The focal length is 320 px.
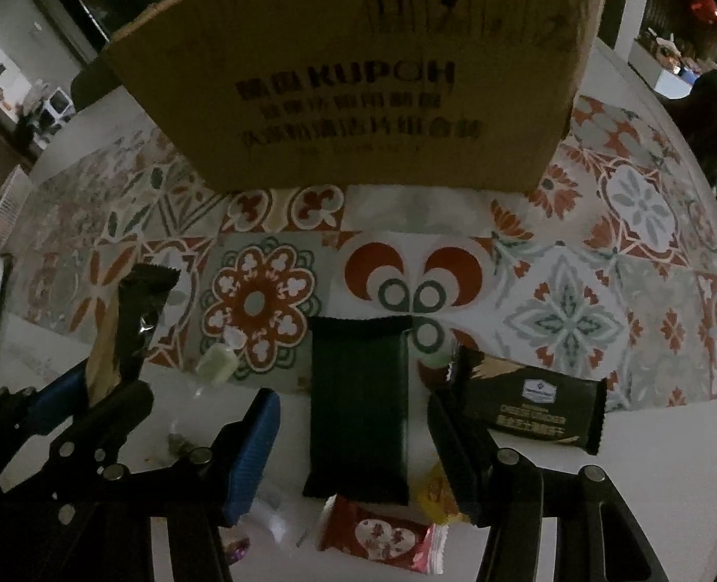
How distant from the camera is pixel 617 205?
164 mm

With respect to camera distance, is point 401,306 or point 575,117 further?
point 575,117

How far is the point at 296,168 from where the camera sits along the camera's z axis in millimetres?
185

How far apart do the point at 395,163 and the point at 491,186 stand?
6.2 centimetres

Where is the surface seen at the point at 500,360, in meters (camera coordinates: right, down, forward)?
(0.067, 0.032, 0.136)

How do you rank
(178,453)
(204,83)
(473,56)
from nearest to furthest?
(473,56), (204,83), (178,453)

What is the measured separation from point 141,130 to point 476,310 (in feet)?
1.48

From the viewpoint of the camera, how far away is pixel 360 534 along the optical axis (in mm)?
108

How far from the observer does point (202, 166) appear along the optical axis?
0.18m

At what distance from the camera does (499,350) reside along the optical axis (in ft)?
0.48

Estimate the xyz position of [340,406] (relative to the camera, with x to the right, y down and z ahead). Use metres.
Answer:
(-0.008, 0.054, 0.141)

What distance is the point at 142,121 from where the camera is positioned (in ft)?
1.08

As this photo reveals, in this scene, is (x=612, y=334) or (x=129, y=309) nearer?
(x=129, y=309)

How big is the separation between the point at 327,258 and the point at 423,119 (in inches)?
3.69

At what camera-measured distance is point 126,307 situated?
10.8cm

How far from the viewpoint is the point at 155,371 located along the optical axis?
17.5 cm

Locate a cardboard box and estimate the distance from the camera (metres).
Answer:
[360, 84], 0.120 metres

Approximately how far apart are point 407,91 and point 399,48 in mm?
24

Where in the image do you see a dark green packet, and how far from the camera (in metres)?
[360, 407], 0.139 metres
